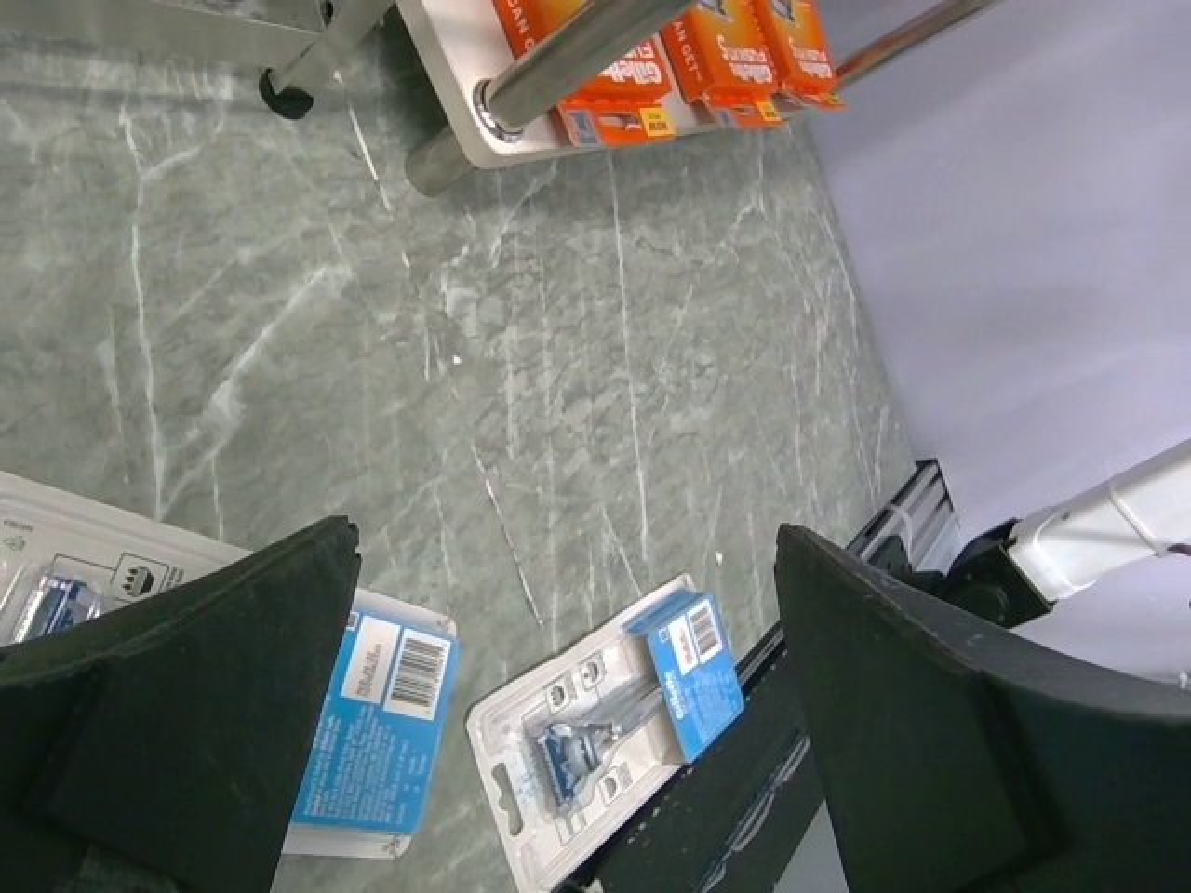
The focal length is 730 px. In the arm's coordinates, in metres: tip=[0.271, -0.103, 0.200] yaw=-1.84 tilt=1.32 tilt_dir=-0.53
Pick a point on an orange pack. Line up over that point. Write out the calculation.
Orange pack: at (615, 110)
Going straight down, the gripper lands at: (229, 606)
Gap right in the image: about 0.126 m
Gap up in the image: about 0.267 m
Image right, in the arm's axes = (cos(yaw), sin(yaw)) = (cos(-1.84), sin(-1.84)) = (-0.266, -0.964)
Image up, in the arm's axes = (-sin(yaw), cos(yaw)) = (0.964, -0.266)
Move = gap right * image right + gap up * image up = 0.126 * (-0.266, -0.964) + 0.267 * (0.964, -0.266) = (0.224, -0.192) m
Target = tip + move = (0.271, -0.103) + (0.224, -0.192) = (0.495, -0.295) m
Distance to move = sqrt(0.224^2 + (-0.192)^2) = 0.295 m
Lined up already (within 0.02 m)? 0.295 >= 0.02, so no
